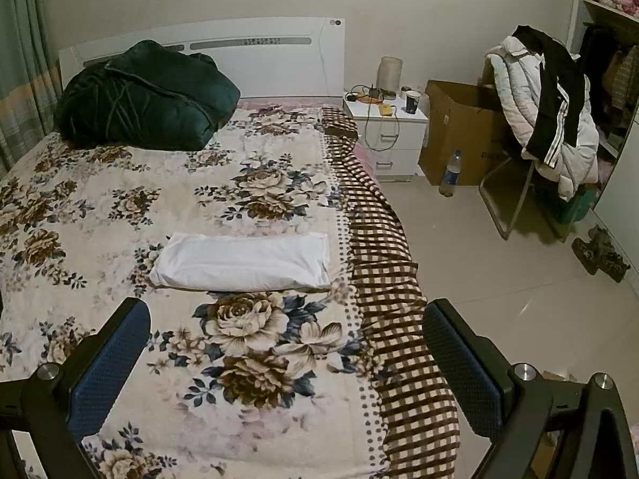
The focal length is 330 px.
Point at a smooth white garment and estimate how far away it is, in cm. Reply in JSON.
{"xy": [194, 262], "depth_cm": 82.2}
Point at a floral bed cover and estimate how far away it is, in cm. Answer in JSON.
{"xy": [265, 413], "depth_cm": 53.5}
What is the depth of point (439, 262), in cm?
144.9
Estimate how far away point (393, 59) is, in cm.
171.3
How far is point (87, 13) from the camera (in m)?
1.440
